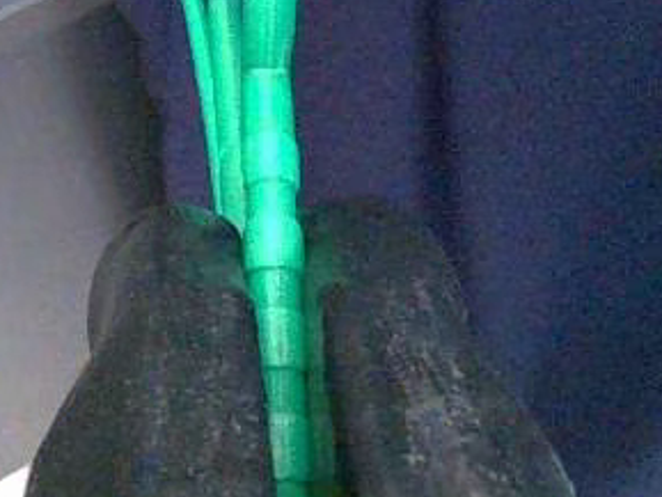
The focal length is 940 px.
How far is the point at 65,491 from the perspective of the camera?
0.194 ft

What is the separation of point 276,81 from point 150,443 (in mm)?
47

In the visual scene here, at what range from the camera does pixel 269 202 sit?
86 mm

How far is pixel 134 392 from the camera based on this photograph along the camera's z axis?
0.062 meters

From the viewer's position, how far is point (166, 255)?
7.6 cm

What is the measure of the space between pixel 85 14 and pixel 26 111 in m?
0.045

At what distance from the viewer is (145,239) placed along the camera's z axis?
8.0 cm

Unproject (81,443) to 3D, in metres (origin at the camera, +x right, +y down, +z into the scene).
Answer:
(-0.017, 0.013, 0.061)

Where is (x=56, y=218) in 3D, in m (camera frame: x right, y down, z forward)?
(-0.118, -0.012, 0.386)

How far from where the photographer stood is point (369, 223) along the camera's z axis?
0.270ft

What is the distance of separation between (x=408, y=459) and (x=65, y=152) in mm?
321

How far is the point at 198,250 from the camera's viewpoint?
0.078 metres

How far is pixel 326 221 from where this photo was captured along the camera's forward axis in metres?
0.085

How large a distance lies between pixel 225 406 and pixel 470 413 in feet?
0.053

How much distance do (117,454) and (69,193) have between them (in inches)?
13.21

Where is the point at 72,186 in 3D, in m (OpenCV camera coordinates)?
(-0.108, -0.025, 0.375)

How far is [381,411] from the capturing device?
0.063 m
